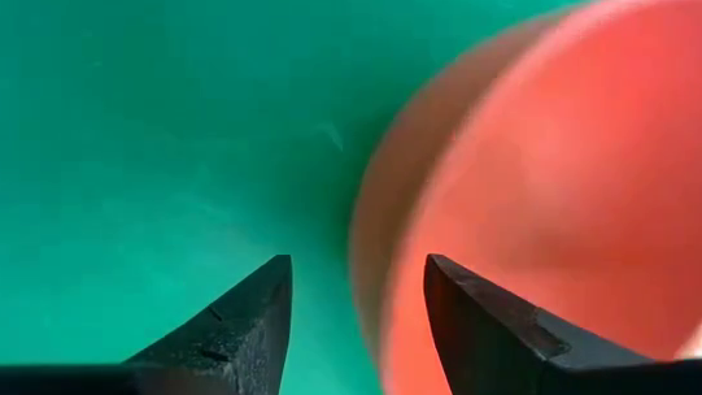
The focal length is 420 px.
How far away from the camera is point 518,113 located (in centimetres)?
16.4

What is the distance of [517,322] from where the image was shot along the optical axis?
2.78 inches

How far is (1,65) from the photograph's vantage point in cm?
11.1

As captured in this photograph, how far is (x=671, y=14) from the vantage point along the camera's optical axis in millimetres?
116

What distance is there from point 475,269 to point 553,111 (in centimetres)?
6.9

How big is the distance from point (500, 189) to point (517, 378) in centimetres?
11.9

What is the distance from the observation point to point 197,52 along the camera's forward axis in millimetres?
129

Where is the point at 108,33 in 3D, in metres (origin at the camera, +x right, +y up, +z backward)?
(-0.070, 0.048, -0.118)

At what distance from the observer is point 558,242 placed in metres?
0.179

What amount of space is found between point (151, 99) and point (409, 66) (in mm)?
90

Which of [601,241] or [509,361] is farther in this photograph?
[601,241]

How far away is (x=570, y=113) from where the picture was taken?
0.530ft

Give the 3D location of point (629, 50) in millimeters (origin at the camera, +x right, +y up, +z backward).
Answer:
(88, 46, -137)

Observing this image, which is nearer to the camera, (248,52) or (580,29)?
(580,29)

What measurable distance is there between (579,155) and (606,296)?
2.29 inches

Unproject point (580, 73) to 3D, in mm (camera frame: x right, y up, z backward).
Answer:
(80, 43, -152)

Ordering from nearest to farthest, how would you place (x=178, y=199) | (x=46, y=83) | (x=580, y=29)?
(x=580, y=29) < (x=46, y=83) < (x=178, y=199)

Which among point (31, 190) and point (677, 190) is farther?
point (677, 190)

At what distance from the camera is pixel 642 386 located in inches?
1.70

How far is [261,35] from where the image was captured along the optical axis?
5.28 inches

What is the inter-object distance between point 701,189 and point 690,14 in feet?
0.225

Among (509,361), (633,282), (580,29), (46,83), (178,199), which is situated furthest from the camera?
(633,282)

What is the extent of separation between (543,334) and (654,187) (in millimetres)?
128
